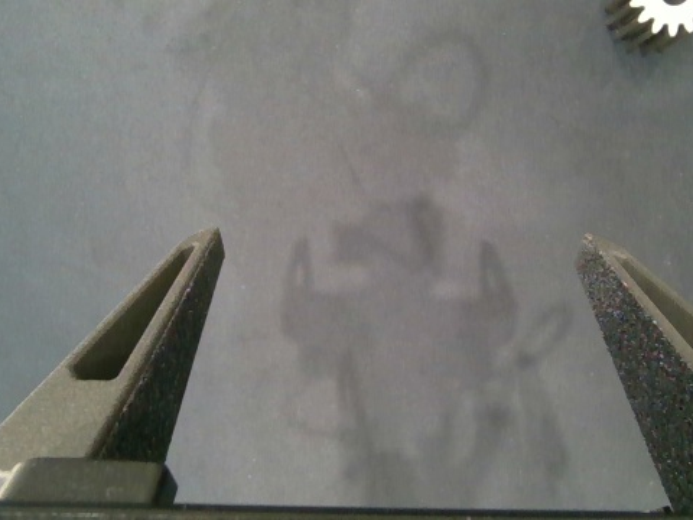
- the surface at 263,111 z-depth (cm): 26
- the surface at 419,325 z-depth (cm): 27
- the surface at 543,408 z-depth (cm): 27
